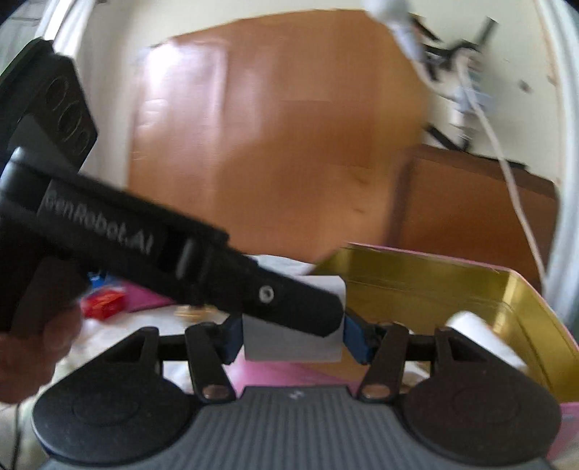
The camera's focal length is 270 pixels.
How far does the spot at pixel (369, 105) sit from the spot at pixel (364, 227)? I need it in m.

approximately 0.228m

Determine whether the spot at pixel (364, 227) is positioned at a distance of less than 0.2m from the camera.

no

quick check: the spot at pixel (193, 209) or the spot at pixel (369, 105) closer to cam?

the spot at pixel (369, 105)

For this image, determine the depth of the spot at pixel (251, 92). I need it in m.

approximately 0.476m

